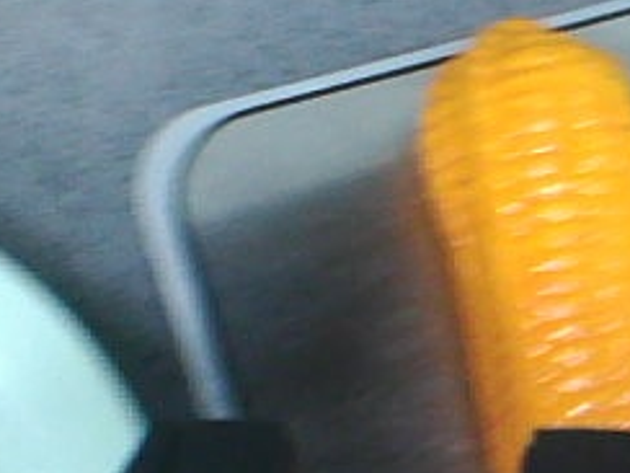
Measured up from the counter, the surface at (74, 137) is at 0.0 centimetres.
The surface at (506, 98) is 6.8 centimetres above the counter.
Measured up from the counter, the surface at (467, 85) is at 6.0 centimetres.
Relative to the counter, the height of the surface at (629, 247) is 7.0 centimetres.
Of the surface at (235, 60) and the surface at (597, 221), the surface at (235, 60) is lower.
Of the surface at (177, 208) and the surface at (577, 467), the surface at (577, 467) is higher.
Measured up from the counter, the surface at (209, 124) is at 2.2 centimetres.
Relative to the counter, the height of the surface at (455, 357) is 2.8 centimetres.
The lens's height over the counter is 28.9 centimetres.
